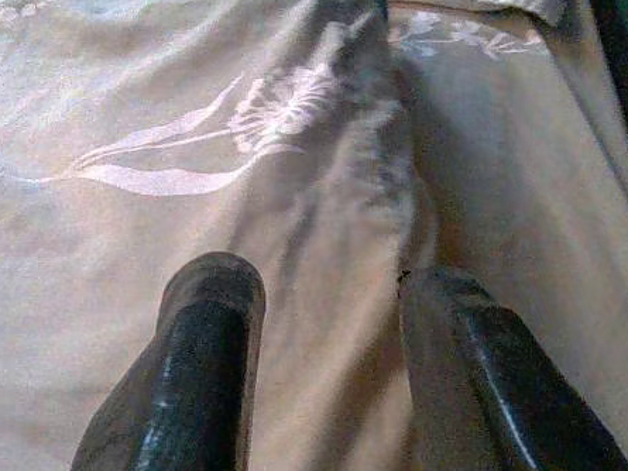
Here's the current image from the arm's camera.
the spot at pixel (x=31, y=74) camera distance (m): 0.32
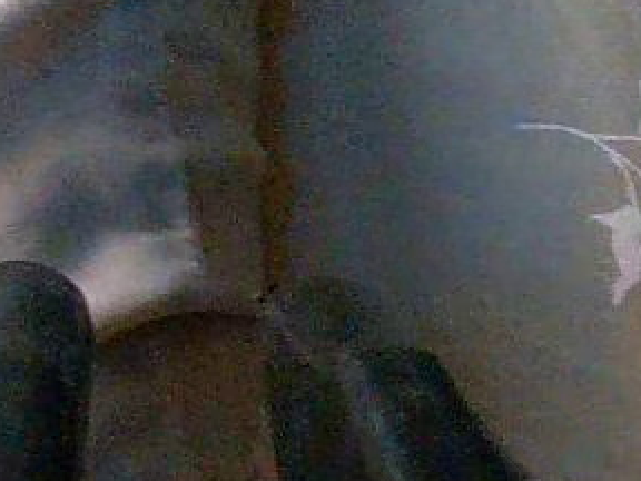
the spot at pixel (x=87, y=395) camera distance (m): 0.08
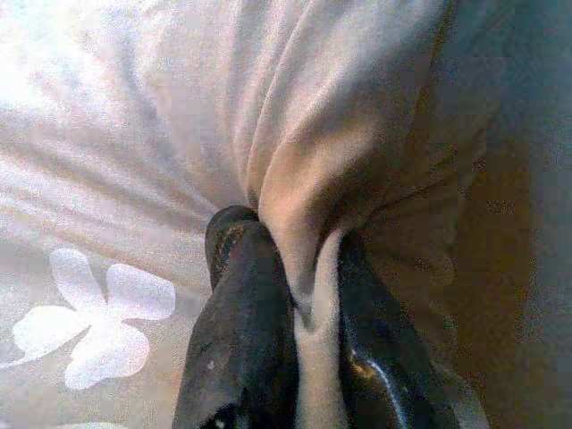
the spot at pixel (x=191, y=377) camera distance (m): 0.05
